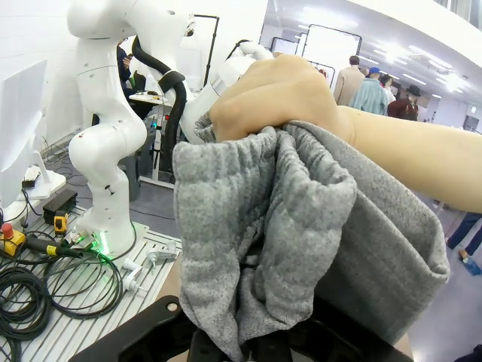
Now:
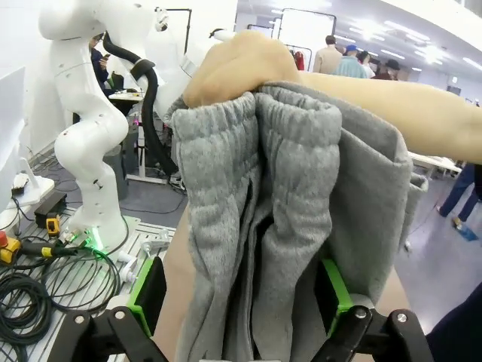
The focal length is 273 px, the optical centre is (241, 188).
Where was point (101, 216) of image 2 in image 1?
[110, 221]
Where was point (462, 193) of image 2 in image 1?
[471, 226]
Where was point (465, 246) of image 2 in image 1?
[469, 281]
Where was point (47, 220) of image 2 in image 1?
[55, 218]
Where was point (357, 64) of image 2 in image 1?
[379, 87]
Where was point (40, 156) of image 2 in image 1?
[54, 147]
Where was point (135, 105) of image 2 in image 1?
[155, 107]
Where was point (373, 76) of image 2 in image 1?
[394, 101]
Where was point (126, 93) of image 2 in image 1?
[146, 95]
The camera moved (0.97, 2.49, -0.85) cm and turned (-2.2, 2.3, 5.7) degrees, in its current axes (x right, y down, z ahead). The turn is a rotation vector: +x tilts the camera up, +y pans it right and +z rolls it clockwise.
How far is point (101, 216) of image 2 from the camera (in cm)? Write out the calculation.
Same point in image 1: (110, 221)
Lens distortion: too large to triangulate
Depth by eye ~ 70.9 cm
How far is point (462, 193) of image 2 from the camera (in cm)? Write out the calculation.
Same point in image 1: (471, 226)
Lens distortion: too large to triangulate
Depth by eye ~ 231.5 cm
